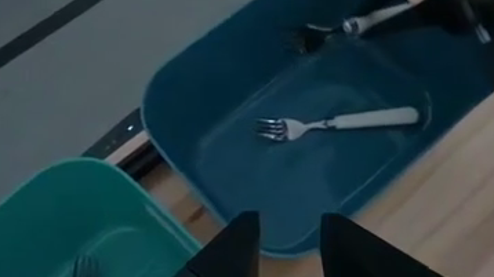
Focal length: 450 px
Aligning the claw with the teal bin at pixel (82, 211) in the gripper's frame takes 6.1 inches left and 4.4 inches down.
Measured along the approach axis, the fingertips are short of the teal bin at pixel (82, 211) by 9.3 inches.
